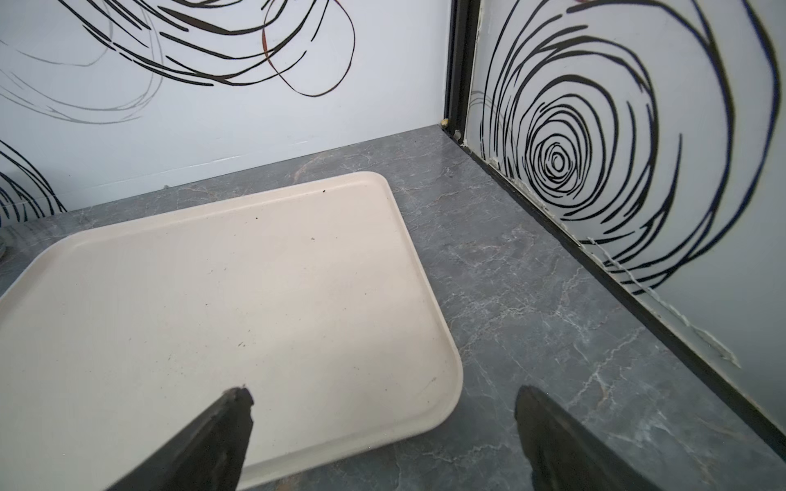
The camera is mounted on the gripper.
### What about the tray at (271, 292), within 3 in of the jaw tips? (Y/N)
N.

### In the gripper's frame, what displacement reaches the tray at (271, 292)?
Left: 3.8 in, then down: 2.3 in, then forward: 5.4 in.

